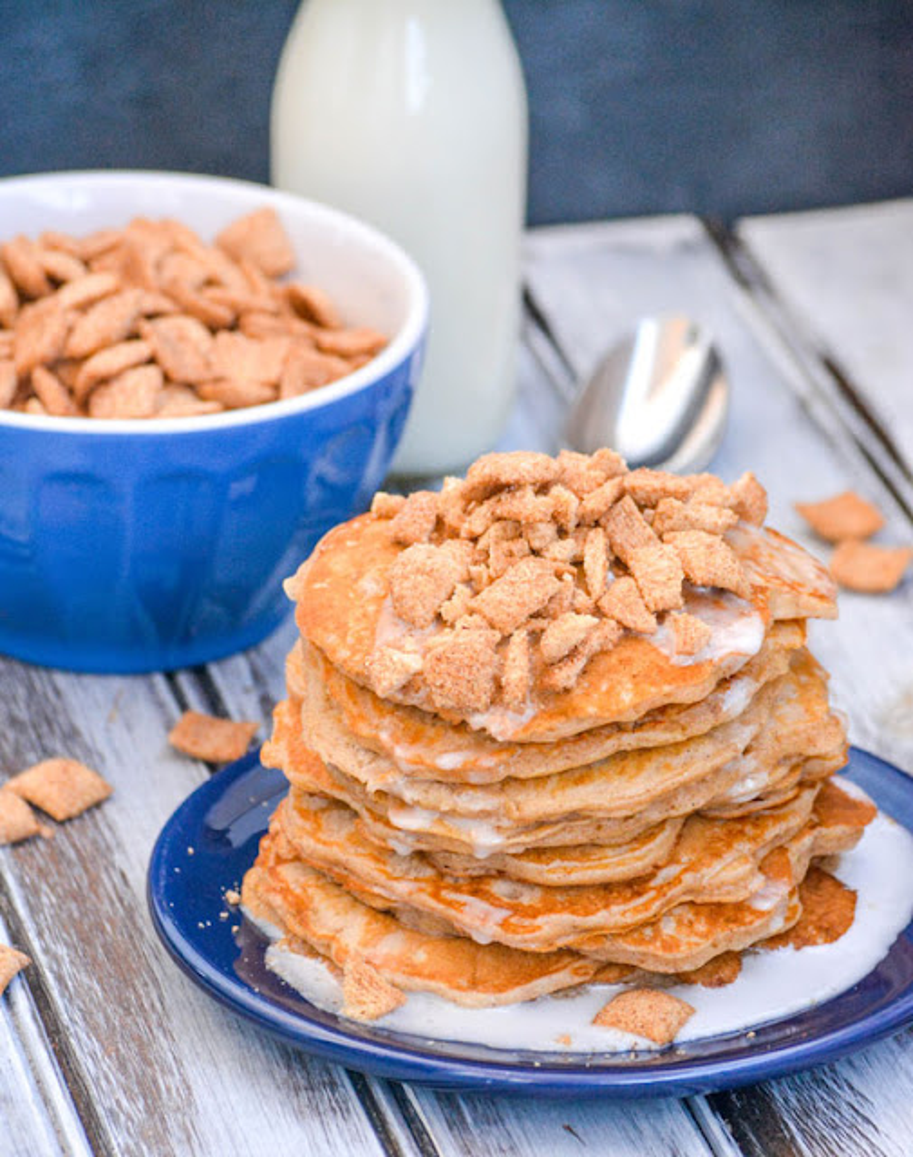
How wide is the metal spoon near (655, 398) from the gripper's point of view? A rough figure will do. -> 4 cm.
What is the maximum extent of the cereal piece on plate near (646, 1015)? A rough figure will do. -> 2 cm.
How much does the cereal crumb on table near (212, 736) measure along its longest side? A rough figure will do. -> 2 cm.
